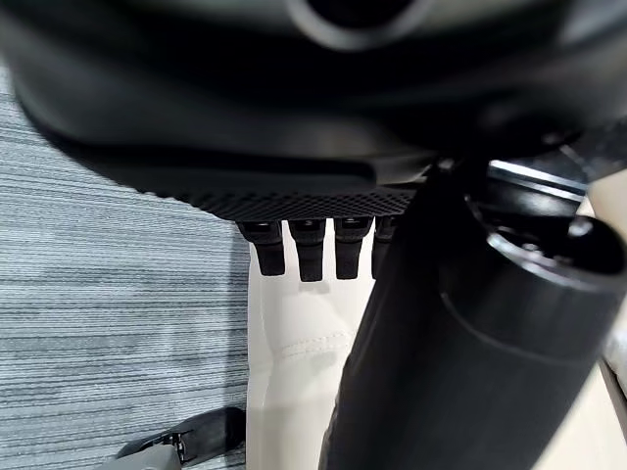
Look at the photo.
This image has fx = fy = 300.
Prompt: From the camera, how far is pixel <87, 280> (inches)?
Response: Roughly 21.6 in.

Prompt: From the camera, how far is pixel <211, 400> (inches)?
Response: Roughly 22.6 in.

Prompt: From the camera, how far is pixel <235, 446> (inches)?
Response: Roughly 21.6 in.

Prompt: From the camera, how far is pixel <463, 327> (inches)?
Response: Roughly 2.4 in.

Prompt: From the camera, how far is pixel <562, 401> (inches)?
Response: Roughly 2.4 in.

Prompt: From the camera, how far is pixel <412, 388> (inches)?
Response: Roughly 2.8 in.

